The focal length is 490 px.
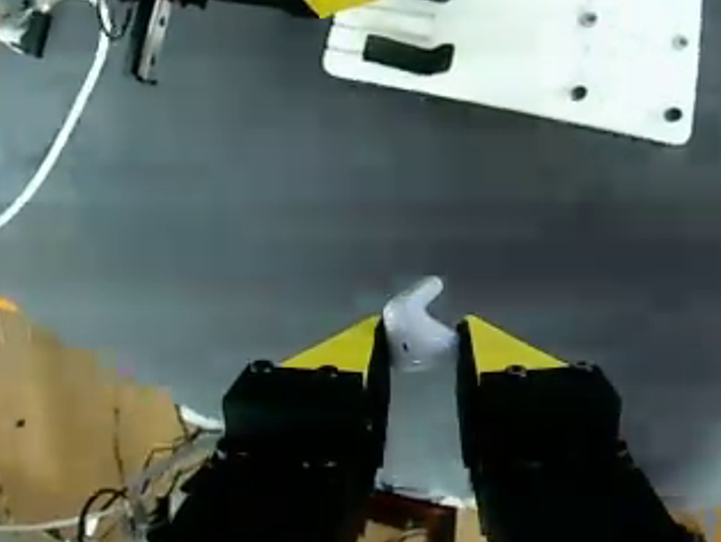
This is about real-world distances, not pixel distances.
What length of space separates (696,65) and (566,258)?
190 millimetres

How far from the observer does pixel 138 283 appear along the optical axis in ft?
1.432

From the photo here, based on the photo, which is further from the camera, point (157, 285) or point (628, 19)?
point (157, 285)

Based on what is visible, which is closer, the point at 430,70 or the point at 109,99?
the point at 430,70

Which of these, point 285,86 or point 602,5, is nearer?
point 602,5

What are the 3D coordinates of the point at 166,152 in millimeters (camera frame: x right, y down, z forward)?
(-178, -97, 408)

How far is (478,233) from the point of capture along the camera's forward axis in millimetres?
361

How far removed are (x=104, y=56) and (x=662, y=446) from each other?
2.117ft

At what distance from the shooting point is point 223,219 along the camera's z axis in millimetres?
405

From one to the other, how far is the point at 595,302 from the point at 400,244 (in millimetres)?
161

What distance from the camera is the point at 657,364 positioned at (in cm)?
35.0

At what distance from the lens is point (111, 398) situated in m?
1.481

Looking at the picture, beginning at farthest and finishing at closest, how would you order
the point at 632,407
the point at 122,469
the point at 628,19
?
the point at 122,469 → the point at 632,407 → the point at 628,19

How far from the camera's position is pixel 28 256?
473 mm

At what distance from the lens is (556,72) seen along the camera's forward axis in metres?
0.318

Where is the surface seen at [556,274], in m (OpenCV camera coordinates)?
(0.149, 0.007, 0.354)

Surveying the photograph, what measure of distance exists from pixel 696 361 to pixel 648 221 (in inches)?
5.42

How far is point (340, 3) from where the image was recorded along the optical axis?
0.143 m

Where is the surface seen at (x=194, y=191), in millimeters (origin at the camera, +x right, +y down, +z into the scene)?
(-147, -63, 408)

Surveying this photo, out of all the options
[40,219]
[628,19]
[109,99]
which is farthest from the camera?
[40,219]

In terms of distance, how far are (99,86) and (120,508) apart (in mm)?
640

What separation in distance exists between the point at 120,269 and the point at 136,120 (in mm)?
143

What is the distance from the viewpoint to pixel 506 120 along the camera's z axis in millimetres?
340
